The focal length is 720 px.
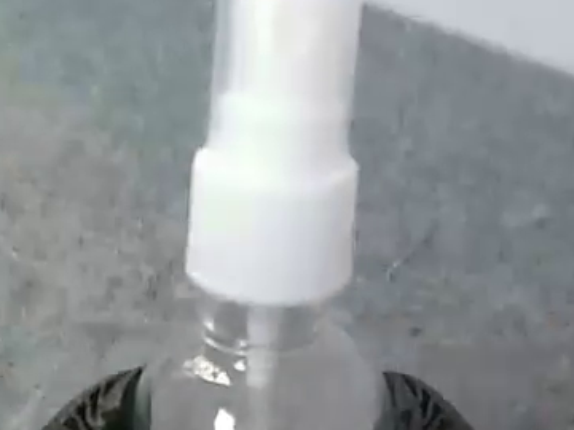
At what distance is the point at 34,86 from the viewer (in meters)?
0.422

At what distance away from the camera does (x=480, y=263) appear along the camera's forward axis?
1.146 ft

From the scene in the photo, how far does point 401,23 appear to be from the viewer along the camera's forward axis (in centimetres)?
47.7

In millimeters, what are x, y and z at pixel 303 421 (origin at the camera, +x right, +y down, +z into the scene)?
(3, 32, 110)

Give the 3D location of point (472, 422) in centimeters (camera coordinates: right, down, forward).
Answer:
(7.7, 8.7, 29.6)

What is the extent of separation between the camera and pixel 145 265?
33.9cm

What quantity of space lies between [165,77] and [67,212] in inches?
4.52

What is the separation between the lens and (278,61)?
0.099 meters

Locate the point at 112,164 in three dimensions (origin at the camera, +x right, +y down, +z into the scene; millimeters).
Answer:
(-92, -26, 382)

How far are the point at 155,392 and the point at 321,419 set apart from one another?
27 mm

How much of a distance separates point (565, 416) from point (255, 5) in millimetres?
261

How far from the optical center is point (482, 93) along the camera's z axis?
1.424ft

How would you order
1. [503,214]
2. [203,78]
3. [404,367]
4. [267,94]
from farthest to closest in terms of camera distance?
[203,78]
[503,214]
[404,367]
[267,94]

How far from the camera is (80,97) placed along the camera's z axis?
1.367 ft

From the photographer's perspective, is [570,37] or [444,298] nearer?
[444,298]

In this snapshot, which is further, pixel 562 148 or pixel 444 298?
pixel 562 148

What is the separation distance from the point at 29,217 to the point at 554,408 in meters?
0.259

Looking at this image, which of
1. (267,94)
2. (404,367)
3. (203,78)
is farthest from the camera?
(203,78)

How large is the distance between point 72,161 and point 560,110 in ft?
0.919

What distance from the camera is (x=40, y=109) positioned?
409 millimetres

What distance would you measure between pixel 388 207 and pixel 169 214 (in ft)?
0.366

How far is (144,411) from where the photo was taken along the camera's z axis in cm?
11.5
